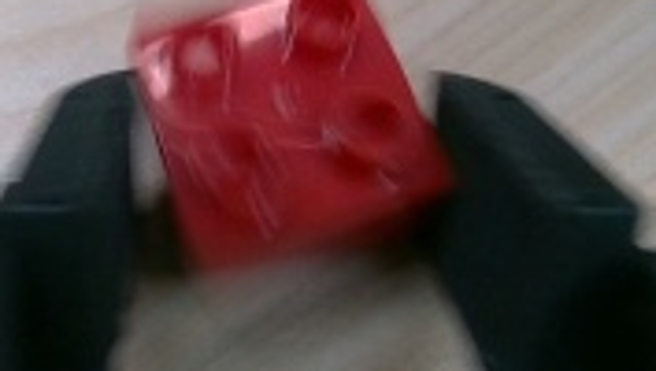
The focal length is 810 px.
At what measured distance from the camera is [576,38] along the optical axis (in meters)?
0.13

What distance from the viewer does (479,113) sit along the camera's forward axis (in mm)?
87

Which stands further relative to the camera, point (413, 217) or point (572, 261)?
point (413, 217)

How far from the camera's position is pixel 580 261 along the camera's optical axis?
0.07 metres

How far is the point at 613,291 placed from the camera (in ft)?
0.25

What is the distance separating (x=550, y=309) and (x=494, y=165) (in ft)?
0.05

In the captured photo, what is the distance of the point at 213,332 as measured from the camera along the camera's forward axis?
106mm

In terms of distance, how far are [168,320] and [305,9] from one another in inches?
1.76

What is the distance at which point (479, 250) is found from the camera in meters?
0.09

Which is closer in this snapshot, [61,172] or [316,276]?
[61,172]

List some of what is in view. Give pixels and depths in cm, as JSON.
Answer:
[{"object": "red block", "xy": [283, 116], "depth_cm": 8.7}]

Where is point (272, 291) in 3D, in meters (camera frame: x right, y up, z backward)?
(-0.008, -0.014, -0.109)

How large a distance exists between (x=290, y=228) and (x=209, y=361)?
0.03 m

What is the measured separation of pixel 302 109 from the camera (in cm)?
8.7

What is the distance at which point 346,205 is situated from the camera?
0.09 m

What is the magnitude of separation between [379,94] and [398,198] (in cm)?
1.1

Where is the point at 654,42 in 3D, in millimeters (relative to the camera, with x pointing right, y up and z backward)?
(50, 22, -131)
